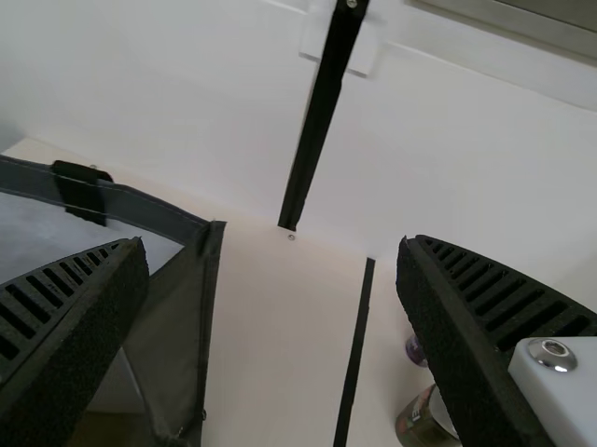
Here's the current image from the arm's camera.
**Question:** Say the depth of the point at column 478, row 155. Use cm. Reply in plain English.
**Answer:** Maybe 54.4 cm.

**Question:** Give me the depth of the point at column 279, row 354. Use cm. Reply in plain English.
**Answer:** It's about 57.6 cm away.

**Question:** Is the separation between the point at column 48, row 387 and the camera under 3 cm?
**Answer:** no

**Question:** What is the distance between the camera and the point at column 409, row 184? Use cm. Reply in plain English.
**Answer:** That's 61.0 cm.

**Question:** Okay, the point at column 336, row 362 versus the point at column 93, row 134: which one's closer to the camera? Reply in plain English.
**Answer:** The point at column 336, row 362 is closest.

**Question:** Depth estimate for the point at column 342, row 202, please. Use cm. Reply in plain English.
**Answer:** Maybe 67.3 cm.

